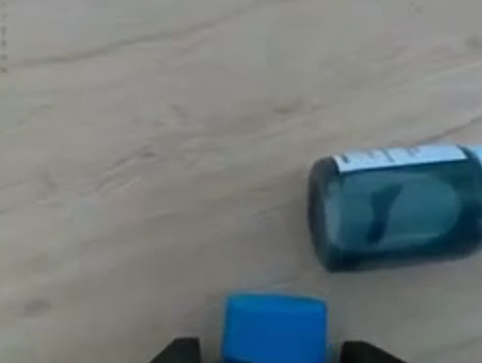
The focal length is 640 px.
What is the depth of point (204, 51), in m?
0.107
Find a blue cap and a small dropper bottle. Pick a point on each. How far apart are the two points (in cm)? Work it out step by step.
Blue cap: at (275, 336), depth ≈ 9.6 cm
Small dropper bottle: at (435, 203), depth ≈ 9.5 cm
Offset across the image ≈ 3.1 cm
Depth offset = 9.6 − 9.5 = 0.1 cm
Distance = √(offset across the image² + depth offset²) = √(3.1² + 0.1²) = 3.1 cm
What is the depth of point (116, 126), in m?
0.108
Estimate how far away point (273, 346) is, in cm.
9.6
